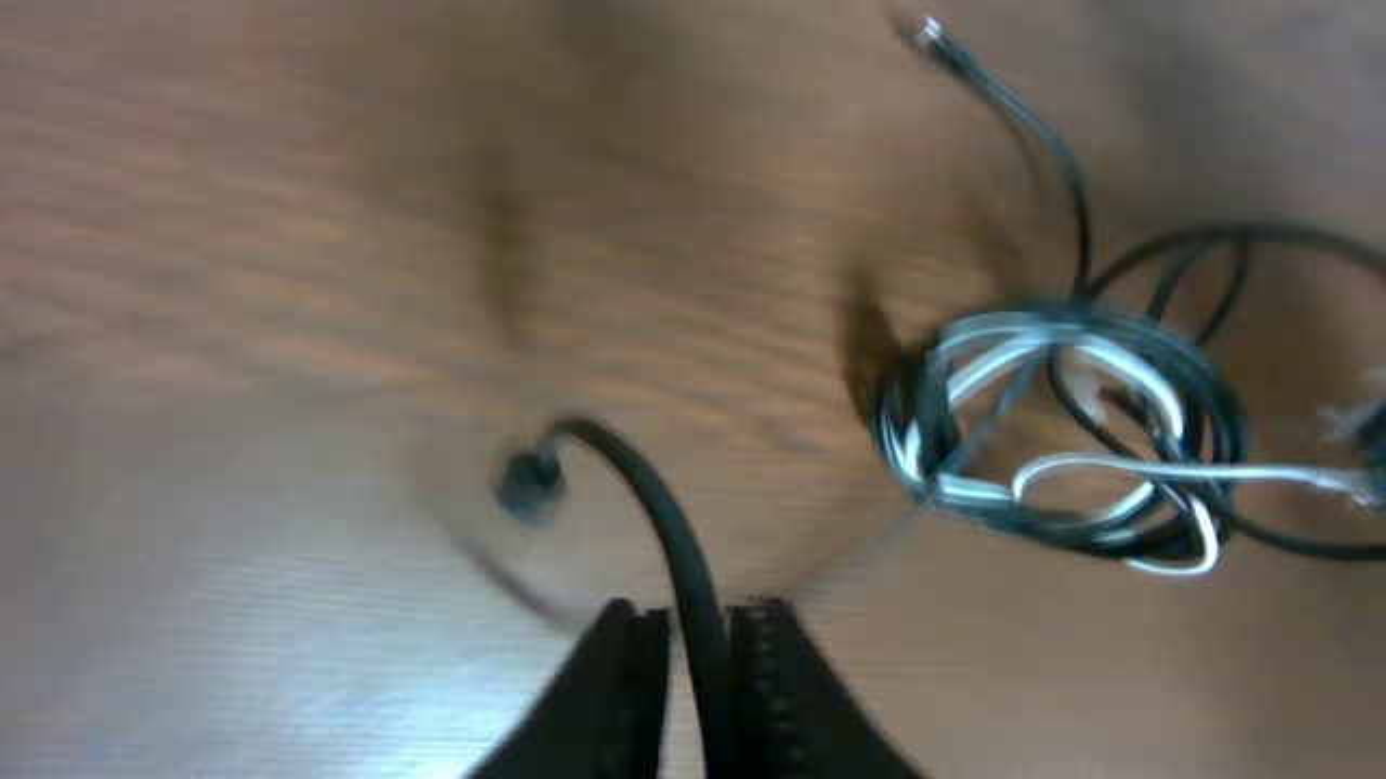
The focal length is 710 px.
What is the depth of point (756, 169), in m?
0.279
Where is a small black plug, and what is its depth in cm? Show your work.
Location: (531, 477)
Endpoints: (516, 515), (546, 455)
Span in pixels = √((546 − 516)² + (515 − 455)²) = 67 px
Physical span ≈ 2.3 cm
Depth = focal length × physical span ÷ span in pixels = 710 × 2.3 ÷ 67 = 24.4 cm
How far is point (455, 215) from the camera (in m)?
0.242
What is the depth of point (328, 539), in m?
0.227
